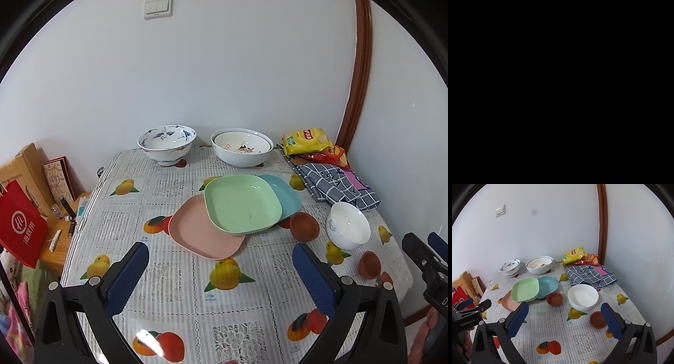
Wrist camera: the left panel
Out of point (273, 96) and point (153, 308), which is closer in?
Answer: point (153, 308)
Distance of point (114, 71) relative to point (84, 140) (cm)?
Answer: about 30.2 centimeters
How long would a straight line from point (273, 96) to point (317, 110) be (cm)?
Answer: about 21.5 centimeters
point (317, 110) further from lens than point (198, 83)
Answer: yes
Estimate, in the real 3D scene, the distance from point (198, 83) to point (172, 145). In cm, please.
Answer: about 23.3 centimeters
